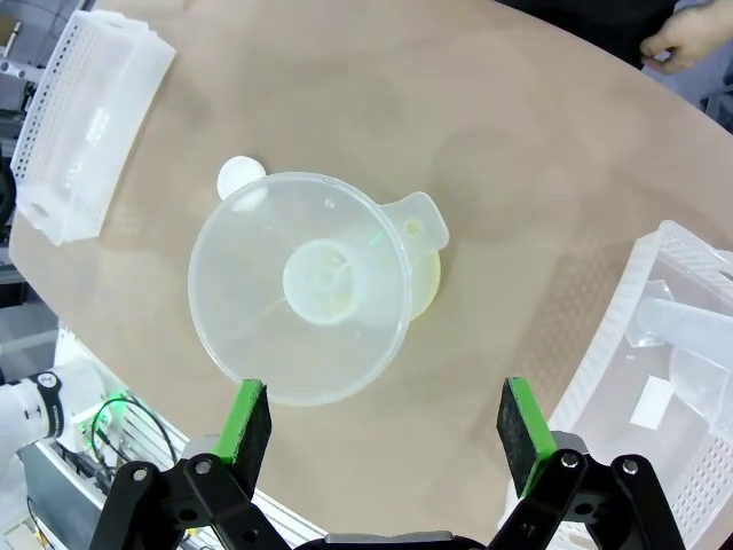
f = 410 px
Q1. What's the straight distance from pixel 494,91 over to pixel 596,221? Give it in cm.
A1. 15.1cm.

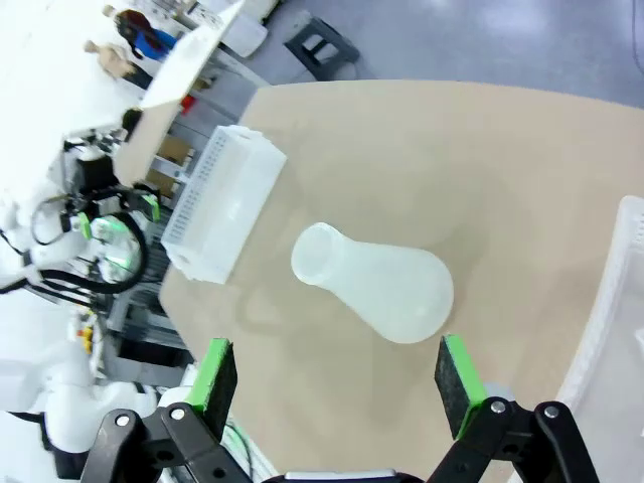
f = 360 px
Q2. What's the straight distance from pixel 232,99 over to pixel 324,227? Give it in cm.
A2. 328.1cm.

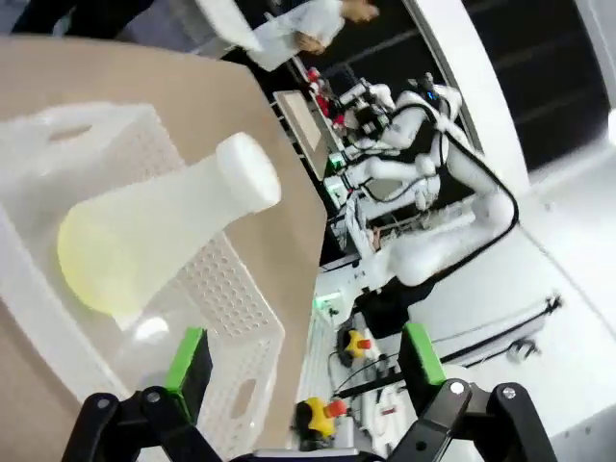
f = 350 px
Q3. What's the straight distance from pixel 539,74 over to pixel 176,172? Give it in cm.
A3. 510.5cm.

